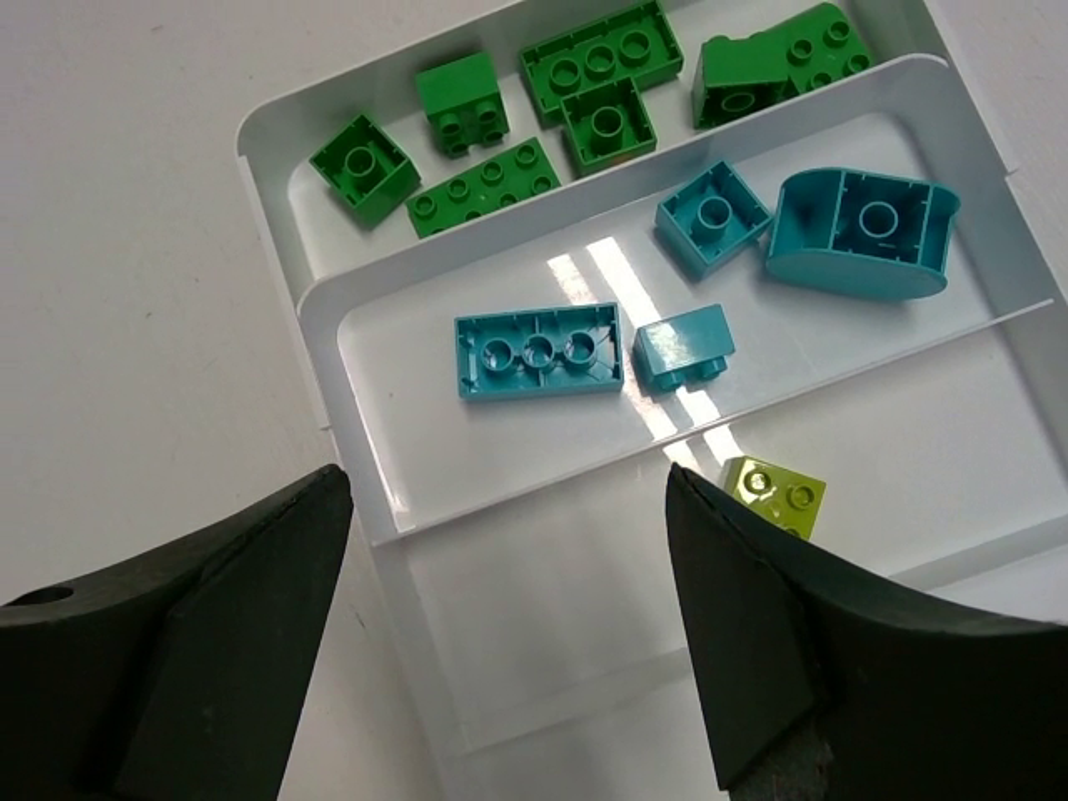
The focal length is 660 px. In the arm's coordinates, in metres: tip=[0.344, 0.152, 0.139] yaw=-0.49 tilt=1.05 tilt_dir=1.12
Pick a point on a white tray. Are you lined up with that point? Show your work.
White tray: at (513, 516)
Going straight down, the gripper lands at: (543, 497)
Offset right in the image: about -0.012 m
Offset up in the image: about -0.007 m
Image right, in the arm's axes = (cos(yaw), sin(yaw)) = (cos(-0.49), sin(-0.49)) = (0.882, -0.471)
Image up, in the arm's axes = (-sin(yaw), cos(yaw)) = (0.471, 0.882)
Move = offset right * image right + offset up * image up = -0.012 * (0.882, -0.471) + (-0.007) * (0.471, 0.882) = (-0.014, -0.001) m
Target = tip + move = (0.344, 0.152) + (-0.014, -0.001) = (0.330, 0.151) m
Distance to move = sqrt((-0.014)^2 + (-0.001)^2) = 0.014 m
Lined up (within 0.02 m)? 0.014 < 0.02, so yes
